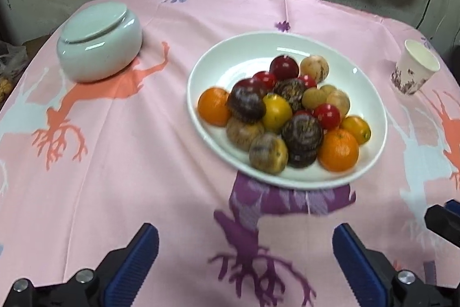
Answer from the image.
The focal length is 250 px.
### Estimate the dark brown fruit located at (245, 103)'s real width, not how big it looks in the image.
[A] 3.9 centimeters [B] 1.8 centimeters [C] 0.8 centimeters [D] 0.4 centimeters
[A]

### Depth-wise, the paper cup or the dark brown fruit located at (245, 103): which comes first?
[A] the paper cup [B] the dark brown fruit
[B]

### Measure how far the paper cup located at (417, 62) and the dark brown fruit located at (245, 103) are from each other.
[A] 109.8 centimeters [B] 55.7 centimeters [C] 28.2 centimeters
[C]

